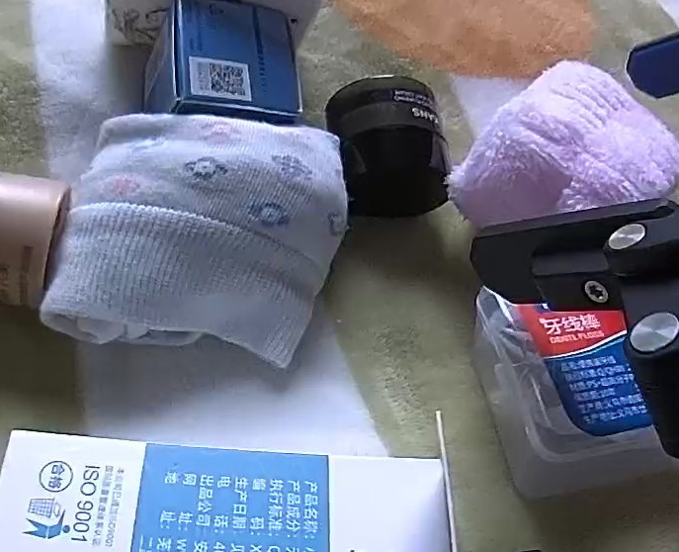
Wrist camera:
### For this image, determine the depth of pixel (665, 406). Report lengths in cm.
It's about 7.1 centimetres away.

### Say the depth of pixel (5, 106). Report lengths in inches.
About 6.2 inches.

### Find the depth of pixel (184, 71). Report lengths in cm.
Estimated at 14.5 centimetres.

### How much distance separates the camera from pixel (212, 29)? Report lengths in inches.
Approximately 6.0 inches.

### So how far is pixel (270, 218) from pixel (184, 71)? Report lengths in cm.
I get 4.5 centimetres.

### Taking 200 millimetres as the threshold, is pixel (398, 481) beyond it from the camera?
No.

